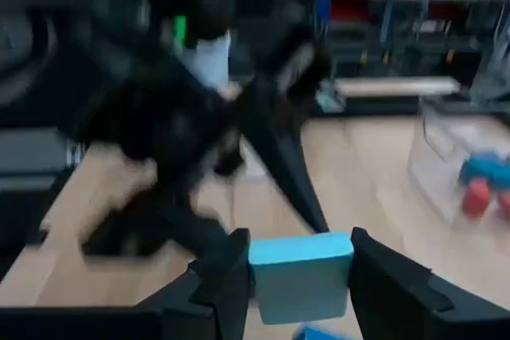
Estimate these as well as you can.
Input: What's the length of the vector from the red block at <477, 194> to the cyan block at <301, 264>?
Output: Approx. 38.3 centimetres.
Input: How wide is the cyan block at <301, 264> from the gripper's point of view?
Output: Approx. 2.6 centimetres.
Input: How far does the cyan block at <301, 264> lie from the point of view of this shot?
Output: Approx. 8.8 centimetres.
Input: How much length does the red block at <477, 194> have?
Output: Approx. 4.9 centimetres.
